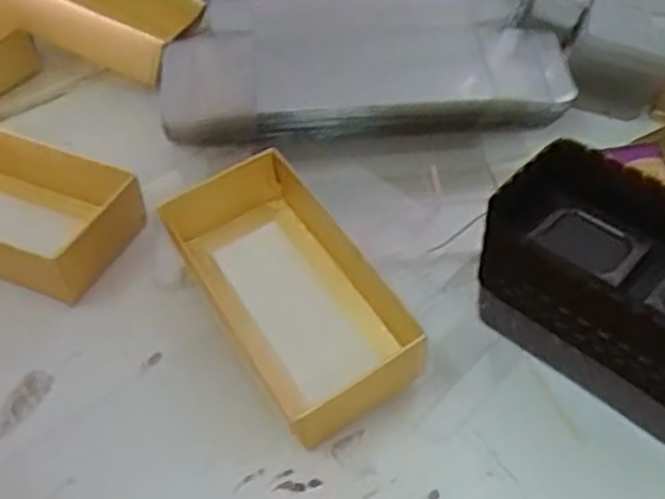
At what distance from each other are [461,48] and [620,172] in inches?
5.73

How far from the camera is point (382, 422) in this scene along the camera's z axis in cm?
30.3

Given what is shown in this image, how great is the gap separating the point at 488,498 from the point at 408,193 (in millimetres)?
157

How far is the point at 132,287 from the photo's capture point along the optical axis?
13.82 inches

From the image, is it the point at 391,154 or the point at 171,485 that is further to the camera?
the point at 391,154

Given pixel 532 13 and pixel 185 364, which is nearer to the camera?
pixel 185 364

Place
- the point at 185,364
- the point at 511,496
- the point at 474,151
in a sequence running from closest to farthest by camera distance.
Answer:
the point at 511,496 → the point at 185,364 → the point at 474,151

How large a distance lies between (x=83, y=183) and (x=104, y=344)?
0.289 ft

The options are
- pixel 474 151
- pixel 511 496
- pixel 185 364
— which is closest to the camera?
pixel 511 496

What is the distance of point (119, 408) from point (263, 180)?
109 mm

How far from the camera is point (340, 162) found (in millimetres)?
400

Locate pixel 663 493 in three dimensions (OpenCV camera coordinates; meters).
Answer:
(0.119, 0.088, 0.280)

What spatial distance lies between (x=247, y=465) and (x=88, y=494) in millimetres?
56

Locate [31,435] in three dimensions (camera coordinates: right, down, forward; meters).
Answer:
(-0.111, 0.069, 0.309)

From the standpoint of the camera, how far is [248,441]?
0.990ft

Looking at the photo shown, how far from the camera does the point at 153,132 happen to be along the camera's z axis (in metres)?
0.416

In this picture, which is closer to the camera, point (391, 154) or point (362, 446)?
point (362, 446)

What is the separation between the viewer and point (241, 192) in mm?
349

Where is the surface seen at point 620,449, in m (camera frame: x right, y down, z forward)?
(0.108, 0.075, 0.292)

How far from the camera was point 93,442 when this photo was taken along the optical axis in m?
0.306

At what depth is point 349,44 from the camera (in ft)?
1.330

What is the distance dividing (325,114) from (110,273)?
124mm

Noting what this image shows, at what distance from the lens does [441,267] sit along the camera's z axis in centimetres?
34.8
